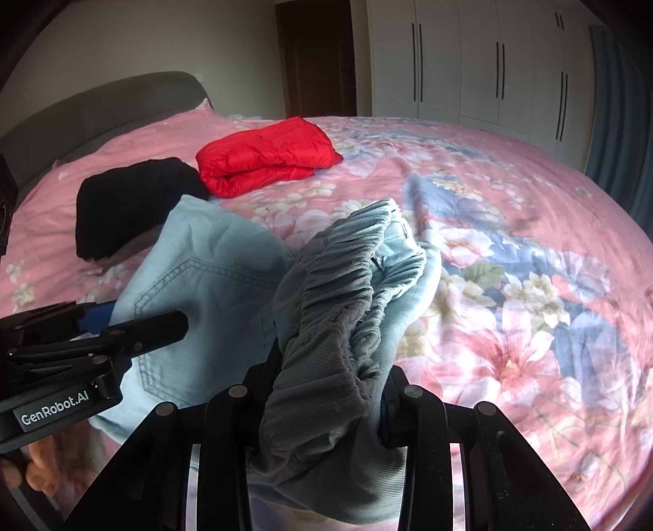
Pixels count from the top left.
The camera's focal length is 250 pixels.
From where this photo was taken, how far away is the point at [258, 322]? No need to be exact. The camera is 16 cm from the point at [258, 322].
Depth to the point at [287, 489], please. No need to be exact. Close to 7 cm.
If you measured from the camera, would the point at [207, 244] or the point at [186, 174] be closer? the point at [207, 244]
How far would I have to move to get from the point at [399, 442] to the point at [287, 489] in a straight line? No need to be exact. Looks like 5 cm.
